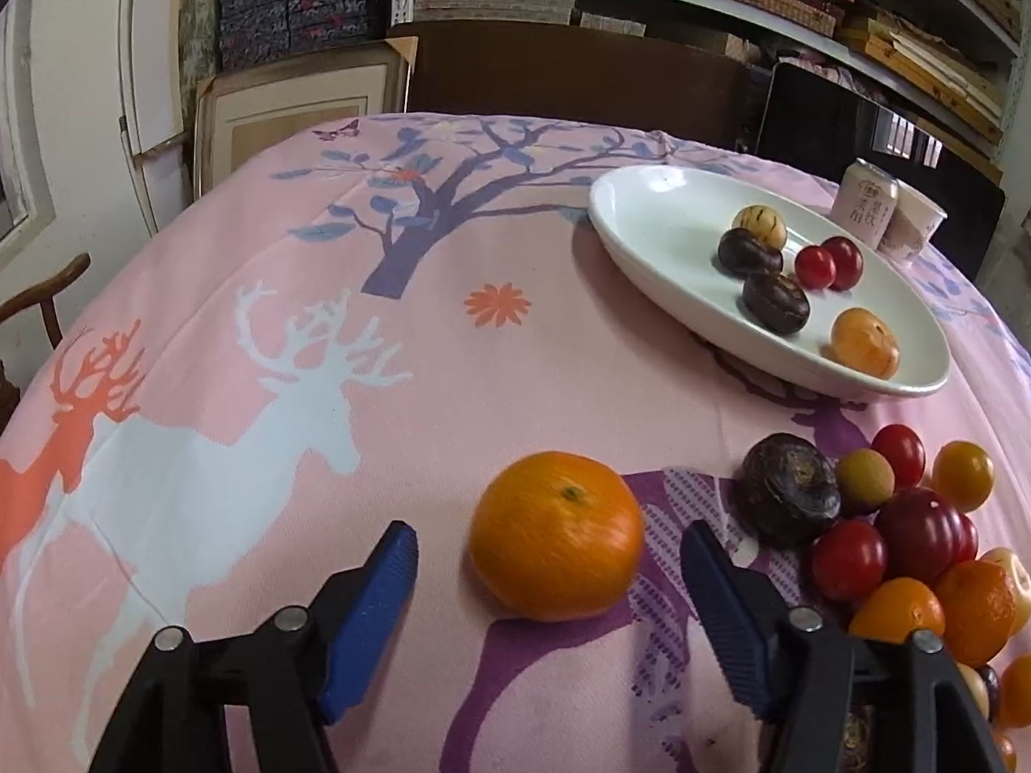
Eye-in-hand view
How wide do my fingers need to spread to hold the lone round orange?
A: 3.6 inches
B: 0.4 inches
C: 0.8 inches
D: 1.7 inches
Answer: D: 1.7 inches
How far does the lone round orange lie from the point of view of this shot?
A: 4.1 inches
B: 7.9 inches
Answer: A: 4.1 inches
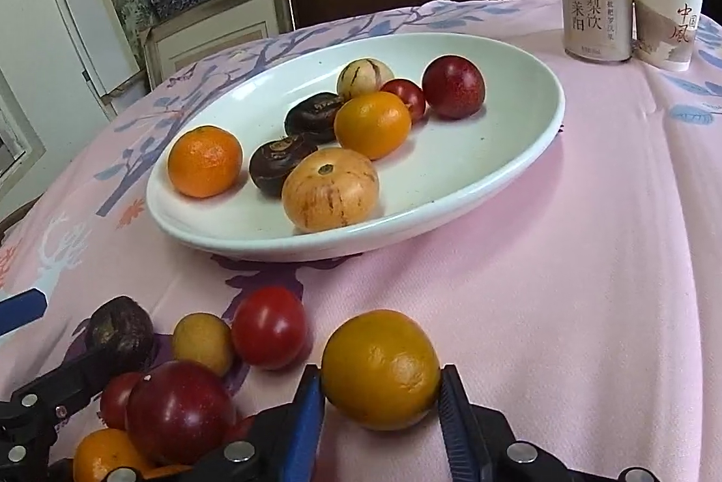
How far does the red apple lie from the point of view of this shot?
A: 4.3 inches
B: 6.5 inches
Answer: A: 4.3 inches
